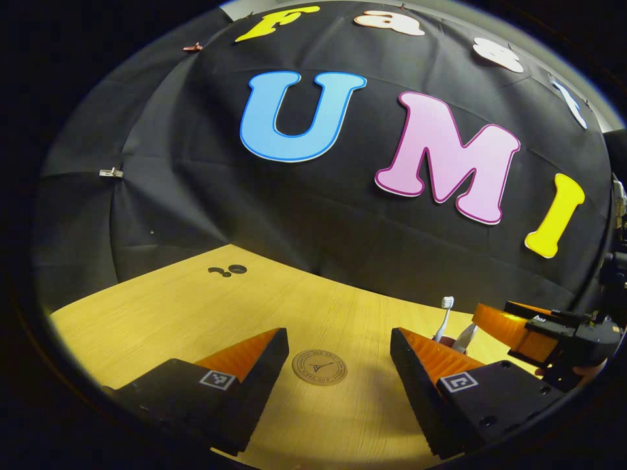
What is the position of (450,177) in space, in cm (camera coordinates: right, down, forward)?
(31.8, -15.8, 39.9)

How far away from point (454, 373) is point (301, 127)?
559mm

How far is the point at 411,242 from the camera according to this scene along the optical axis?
0.493 meters

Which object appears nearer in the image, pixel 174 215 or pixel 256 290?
pixel 256 290

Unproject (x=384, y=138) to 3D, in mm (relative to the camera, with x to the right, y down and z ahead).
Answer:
(155, -256, 417)

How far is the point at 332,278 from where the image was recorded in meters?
0.631

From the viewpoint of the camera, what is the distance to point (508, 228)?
0.381 meters

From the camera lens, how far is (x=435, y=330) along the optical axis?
0.427 m

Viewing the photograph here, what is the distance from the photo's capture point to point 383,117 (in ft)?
1.314

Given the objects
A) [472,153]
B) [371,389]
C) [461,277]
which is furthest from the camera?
[461,277]

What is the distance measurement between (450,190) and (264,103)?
21.68 inches

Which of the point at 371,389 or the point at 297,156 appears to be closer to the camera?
the point at 371,389

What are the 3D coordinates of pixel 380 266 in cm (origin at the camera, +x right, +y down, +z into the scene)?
(18.6, 10.1, 55.6)

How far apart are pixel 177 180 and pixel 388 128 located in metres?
0.674

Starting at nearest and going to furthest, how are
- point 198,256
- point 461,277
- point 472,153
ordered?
1. point 472,153
2. point 461,277
3. point 198,256

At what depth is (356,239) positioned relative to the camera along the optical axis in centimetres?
54.5

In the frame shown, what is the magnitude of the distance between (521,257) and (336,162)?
0.626 m

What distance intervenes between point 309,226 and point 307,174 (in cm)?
16.0

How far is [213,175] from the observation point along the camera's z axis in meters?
0.588

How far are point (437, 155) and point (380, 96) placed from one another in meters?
0.217

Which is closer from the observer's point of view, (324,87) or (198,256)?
(324,87)

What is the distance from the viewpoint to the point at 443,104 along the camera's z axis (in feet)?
1.137

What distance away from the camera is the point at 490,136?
33.2 centimetres
